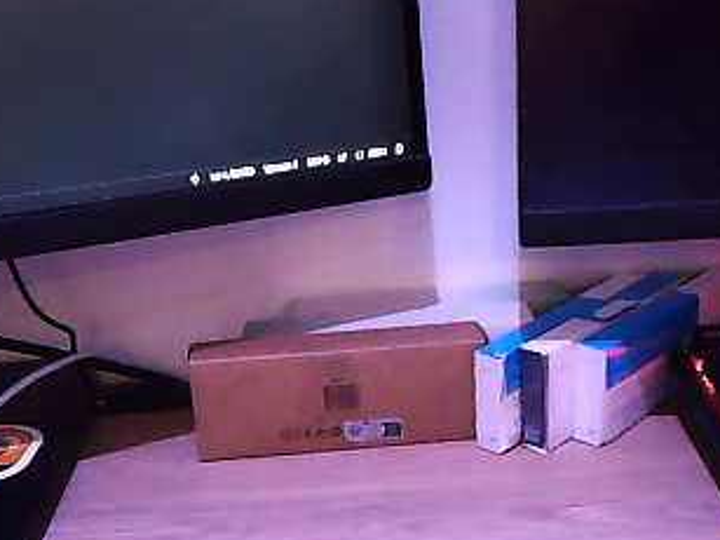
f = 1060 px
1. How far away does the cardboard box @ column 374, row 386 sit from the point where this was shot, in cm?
51.6 cm
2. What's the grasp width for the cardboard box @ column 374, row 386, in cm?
5.7 cm
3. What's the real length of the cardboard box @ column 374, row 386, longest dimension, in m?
0.137 m
